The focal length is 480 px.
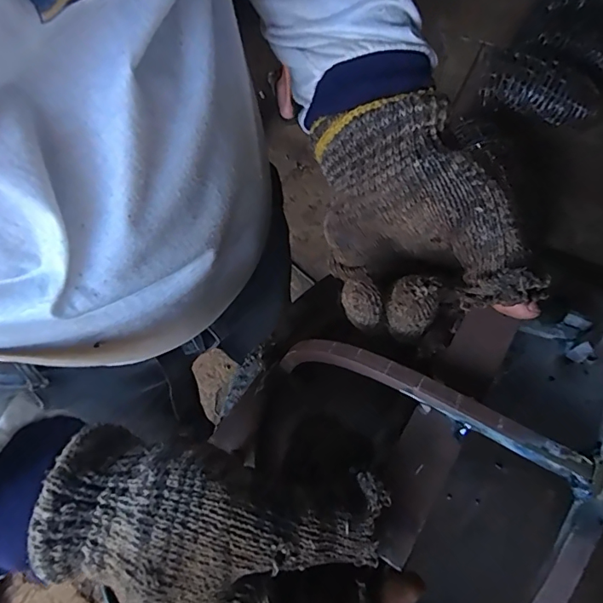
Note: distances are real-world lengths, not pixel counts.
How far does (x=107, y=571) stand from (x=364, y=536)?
0.341 feet

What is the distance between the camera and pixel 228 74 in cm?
25.4

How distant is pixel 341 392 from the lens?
31.9cm

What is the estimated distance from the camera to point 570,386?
338mm

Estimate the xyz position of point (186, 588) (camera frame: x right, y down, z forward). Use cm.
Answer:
(-4.3, 10.7, 17.9)

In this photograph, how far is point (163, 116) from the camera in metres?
0.224

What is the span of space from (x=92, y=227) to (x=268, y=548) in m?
0.159

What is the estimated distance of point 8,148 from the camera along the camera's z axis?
0.187m

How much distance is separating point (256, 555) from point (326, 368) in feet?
0.526

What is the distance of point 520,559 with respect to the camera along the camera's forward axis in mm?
286

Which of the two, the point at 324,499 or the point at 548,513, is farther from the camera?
the point at 548,513

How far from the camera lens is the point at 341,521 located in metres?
0.194

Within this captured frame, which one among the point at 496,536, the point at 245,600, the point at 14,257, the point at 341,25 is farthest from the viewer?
the point at 496,536

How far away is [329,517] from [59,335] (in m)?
0.171

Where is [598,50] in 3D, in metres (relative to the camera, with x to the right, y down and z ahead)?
(1.048, -0.886, 1.693)

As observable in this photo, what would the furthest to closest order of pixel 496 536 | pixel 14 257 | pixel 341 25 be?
pixel 496 536, pixel 341 25, pixel 14 257

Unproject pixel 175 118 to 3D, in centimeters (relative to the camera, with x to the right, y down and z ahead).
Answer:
(-6.0, -8.7, 22.7)

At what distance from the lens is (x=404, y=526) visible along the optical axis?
0.207 meters

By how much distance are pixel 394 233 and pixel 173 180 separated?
11.9 cm

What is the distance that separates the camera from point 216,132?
0.816ft

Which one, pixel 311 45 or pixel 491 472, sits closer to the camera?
pixel 311 45

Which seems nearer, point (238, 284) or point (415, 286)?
point (415, 286)

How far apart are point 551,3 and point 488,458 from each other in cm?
220.1
